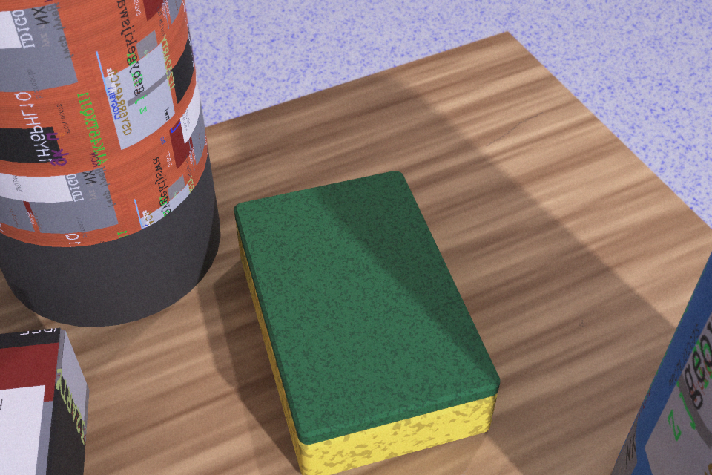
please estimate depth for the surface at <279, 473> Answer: 26.2 centimeters.
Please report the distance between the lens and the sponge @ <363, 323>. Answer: 26.4 centimeters.
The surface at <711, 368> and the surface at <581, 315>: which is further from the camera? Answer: The surface at <581, 315>.
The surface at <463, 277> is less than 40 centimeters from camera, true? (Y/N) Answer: Y.
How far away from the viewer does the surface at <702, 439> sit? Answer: 18.7 centimeters.
